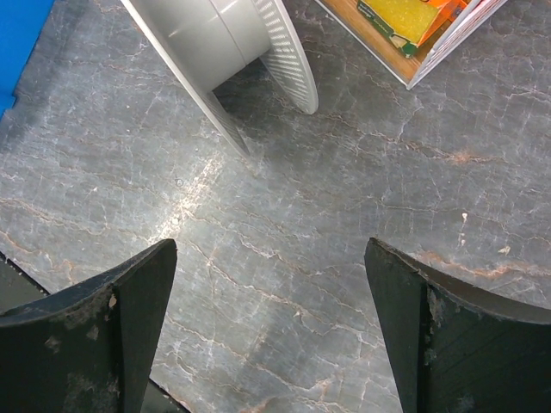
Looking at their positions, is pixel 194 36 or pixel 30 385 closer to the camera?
pixel 30 385

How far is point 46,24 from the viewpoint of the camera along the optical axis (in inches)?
14.93

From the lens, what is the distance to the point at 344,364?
32.9 centimetres

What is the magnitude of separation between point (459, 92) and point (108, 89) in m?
0.37

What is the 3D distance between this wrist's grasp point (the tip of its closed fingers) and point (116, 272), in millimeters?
64

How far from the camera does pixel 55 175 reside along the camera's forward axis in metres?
0.37

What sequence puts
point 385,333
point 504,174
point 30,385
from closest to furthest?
point 30,385, point 385,333, point 504,174

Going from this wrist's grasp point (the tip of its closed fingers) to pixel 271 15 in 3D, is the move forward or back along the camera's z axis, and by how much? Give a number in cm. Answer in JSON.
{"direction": "forward", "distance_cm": 4.6}

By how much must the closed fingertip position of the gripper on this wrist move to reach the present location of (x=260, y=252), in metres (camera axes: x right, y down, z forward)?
(-0.012, 0.028, 0.193)

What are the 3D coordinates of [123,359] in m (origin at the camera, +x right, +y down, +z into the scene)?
(-0.044, 0.045, 0.098)

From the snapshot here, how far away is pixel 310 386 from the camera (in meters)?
0.33

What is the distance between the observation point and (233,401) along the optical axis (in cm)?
34.1

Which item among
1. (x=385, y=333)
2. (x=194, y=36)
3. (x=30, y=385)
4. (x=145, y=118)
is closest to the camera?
(x=30, y=385)

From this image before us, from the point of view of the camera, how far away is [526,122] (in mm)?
316

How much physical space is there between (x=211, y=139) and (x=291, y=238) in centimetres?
13.2

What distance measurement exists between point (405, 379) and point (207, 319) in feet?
0.89

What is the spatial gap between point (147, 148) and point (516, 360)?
0.36 meters

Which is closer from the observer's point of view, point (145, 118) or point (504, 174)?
point (504, 174)

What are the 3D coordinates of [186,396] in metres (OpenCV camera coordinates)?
(-0.091, 0.197, 0.347)

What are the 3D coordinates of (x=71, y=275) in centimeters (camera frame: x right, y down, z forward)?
(-22.2, 7.6, 36.6)

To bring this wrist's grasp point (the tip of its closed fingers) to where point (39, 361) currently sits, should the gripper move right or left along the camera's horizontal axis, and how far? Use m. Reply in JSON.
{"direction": "left", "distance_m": 0.042}

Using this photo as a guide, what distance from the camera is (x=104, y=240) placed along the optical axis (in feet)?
1.19

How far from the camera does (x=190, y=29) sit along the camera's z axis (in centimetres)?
21.5

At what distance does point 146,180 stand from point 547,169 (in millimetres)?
395

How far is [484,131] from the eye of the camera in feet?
1.05

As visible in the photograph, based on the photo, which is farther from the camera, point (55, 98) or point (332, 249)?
point (55, 98)

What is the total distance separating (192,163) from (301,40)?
17.1 cm
